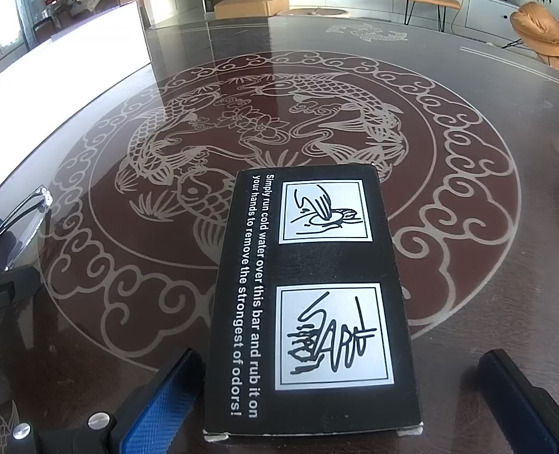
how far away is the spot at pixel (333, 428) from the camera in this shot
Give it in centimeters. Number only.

6.2

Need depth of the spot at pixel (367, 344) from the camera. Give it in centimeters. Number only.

7.5

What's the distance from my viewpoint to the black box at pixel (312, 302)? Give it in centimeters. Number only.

8.5

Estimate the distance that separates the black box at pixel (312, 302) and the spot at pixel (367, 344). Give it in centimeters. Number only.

1.9

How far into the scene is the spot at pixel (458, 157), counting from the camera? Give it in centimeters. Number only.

15.2

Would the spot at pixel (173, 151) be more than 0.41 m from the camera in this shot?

no

